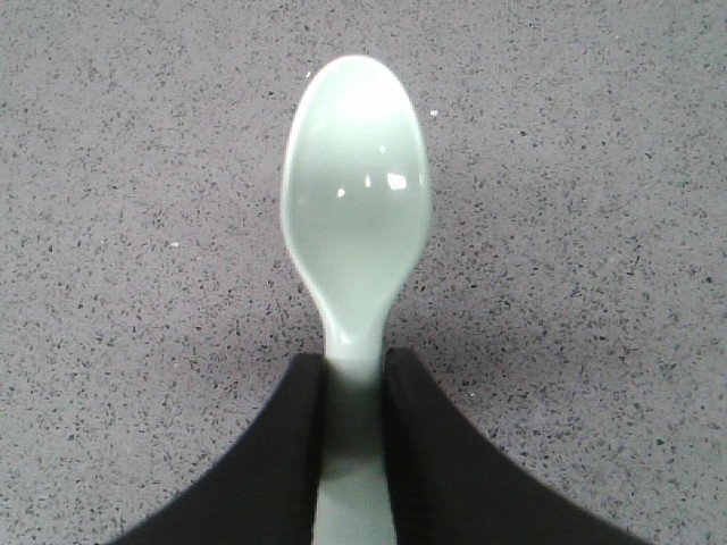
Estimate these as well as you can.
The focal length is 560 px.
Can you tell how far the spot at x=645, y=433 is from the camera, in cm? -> The spot at x=645, y=433 appears at a camera distance of 26.1 cm.
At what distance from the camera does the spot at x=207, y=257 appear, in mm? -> The z-distance from the camera to the spot at x=207, y=257 is 299 mm.
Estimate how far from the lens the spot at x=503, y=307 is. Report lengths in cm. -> The spot at x=503, y=307 has a depth from the camera of 28.0 cm.
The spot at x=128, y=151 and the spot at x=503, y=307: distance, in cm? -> The direct distance between the spot at x=128, y=151 and the spot at x=503, y=307 works out to 22.1 cm.
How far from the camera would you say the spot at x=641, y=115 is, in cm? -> From where the picture was taken, the spot at x=641, y=115 is about 30.0 cm away.
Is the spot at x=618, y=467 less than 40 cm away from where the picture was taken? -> yes
